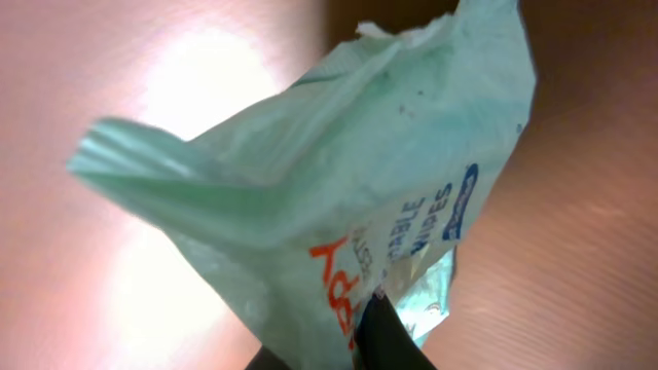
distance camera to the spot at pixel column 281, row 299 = 0.057m
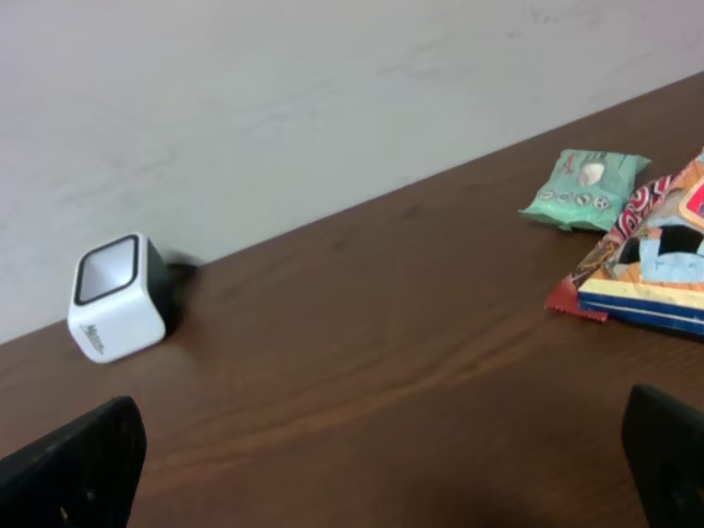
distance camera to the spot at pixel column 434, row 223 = 0.499m
